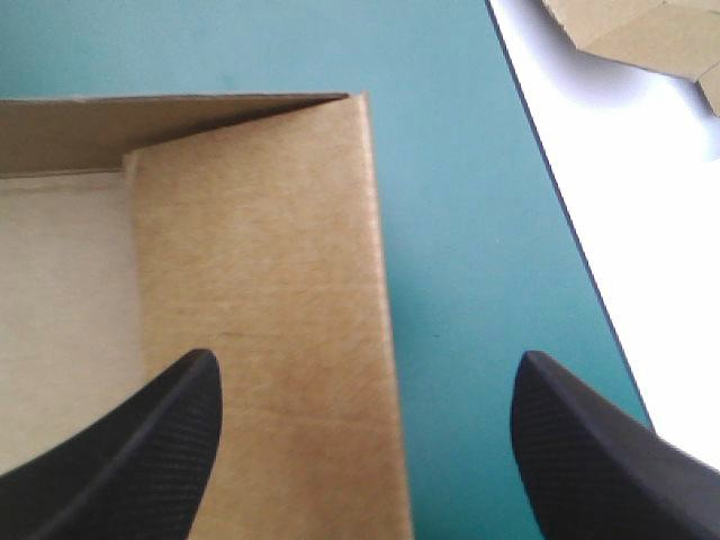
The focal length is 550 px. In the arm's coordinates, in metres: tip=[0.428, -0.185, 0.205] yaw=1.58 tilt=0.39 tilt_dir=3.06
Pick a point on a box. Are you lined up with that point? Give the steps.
Box: at (666, 36)
Where the gripper would land: (351, 329)
Error right in the picture: about 0.176 m
Error up in the picture: about 0.156 m
Picture right, in the arm's axes = (cos(yaw), sin(yaw)) = (cos(1.58), sin(1.58)) = (-0.009, 1.000)
Picture up, in the arm's axes = (-sin(yaw), cos(yaw)) = (-1.000, -0.009)
Move = error right * picture right + error up * picture up = 0.176 * (-0.009, 1.000) + 0.156 * (-1.000, -0.009) = (-0.158, 0.175) m
Target = tip + move = (0.428, -0.185) + (-0.158, 0.175) = (0.270, -0.010) m
Distance to move = sqrt((-0.158)^2 + 0.175^2) = 0.236 m
Lined up (within 0.02 m)? 0.236 >= 0.02, so no
